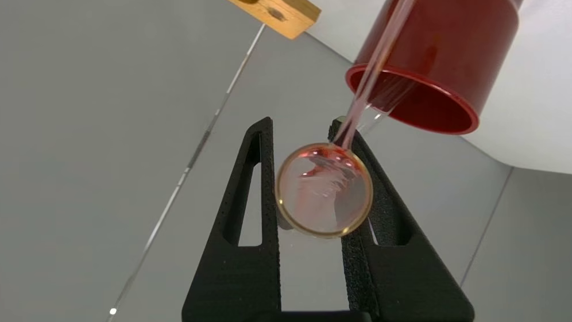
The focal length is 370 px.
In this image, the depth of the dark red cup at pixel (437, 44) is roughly 193 mm.
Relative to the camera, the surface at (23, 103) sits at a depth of 340 mm.
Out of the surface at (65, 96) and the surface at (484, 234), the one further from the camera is the surface at (484, 234).
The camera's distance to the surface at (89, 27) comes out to 348 mm.
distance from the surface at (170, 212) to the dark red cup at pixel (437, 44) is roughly 310 mm
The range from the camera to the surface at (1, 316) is 360 mm.
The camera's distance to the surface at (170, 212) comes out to 397 mm.
